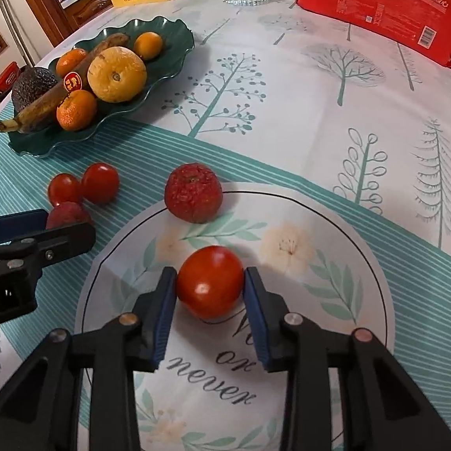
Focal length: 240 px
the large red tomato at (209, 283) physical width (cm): 3.5
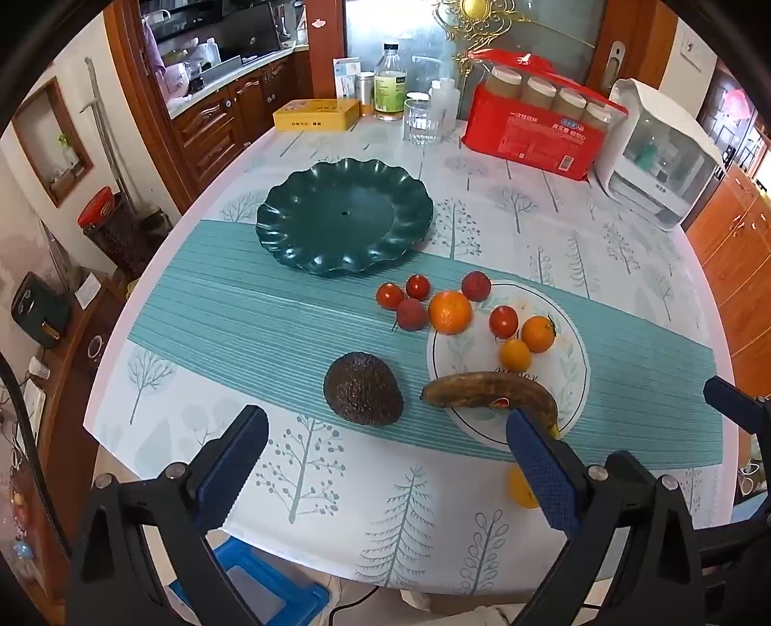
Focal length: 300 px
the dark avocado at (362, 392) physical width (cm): 6.3
